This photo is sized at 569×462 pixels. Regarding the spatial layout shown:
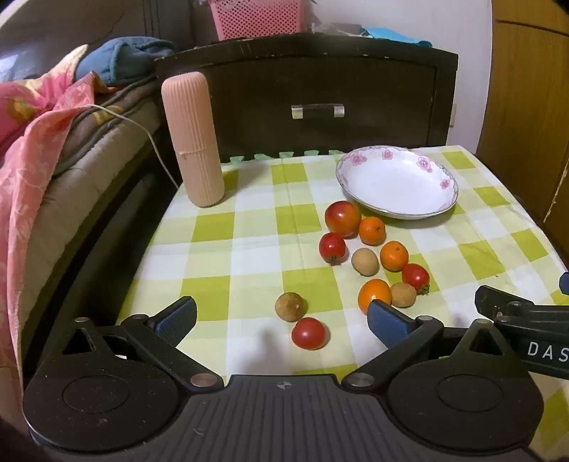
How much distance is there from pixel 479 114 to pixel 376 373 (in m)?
1.150

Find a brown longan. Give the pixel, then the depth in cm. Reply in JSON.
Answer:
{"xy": [403, 295], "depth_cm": 23.2}

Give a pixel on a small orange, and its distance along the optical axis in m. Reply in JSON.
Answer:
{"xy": [371, 230], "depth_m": 0.292}

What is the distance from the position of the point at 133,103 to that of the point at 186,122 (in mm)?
158

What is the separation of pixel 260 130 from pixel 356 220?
264mm

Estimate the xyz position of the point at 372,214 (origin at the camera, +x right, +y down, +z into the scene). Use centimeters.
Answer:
(11.8, -3.4, 34.1)

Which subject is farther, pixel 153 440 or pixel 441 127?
pixel 441 127

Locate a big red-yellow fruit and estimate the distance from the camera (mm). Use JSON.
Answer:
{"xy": [343, 218], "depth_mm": 298}

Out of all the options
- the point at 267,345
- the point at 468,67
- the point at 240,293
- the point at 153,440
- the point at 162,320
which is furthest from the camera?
the point at 468,67

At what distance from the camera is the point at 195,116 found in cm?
28.2

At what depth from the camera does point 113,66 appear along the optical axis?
0.294 meters

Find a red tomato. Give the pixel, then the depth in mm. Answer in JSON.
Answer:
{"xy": [309, 333], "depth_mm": 211}

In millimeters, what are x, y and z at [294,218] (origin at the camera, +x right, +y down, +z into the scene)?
(14, -29, 350)

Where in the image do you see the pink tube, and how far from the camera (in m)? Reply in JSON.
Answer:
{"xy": [192, 138], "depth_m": 0.299}

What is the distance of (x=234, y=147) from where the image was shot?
47.2 cm

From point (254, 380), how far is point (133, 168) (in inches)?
15.97

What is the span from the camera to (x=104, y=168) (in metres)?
0.269

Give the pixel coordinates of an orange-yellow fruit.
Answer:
[374,295]

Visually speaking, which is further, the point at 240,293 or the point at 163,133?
the point at 163,133

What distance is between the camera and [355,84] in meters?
0.391

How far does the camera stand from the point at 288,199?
381 millimetres

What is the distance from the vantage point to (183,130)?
28.8 cm

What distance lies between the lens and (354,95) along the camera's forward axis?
1.327 ft
